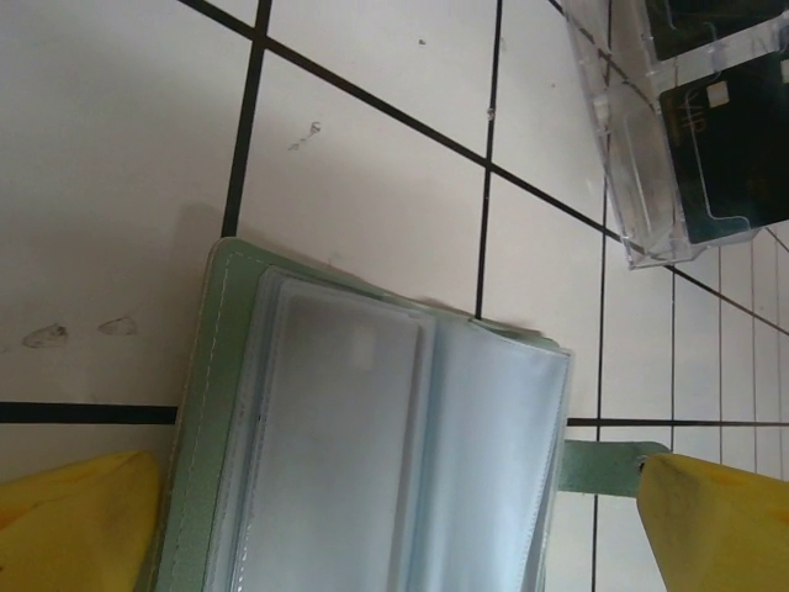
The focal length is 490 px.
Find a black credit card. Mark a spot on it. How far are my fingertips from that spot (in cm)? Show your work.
Where the fingertips would meet: pixel (399, 476), depth ≈ 9.4 cm
Black credit card: pixel (727, 117), depth ≈ 24.6 cm
Forward = object depth - fingertip depth = 24.6 - 9.4 = 15.2 cm
Right of the fingertips ≈ 17.0 cm
Down from the fingertips ≈ -12.7 cm
Straight-line distance = sqrt(forward^2 + right^2 + down^2) = sqrt(15.2^2 + 17.0^2 + (-12.7)^2) = 26.1 cm
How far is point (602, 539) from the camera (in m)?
0.239
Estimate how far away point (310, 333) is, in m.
0.127
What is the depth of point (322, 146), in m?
0.143
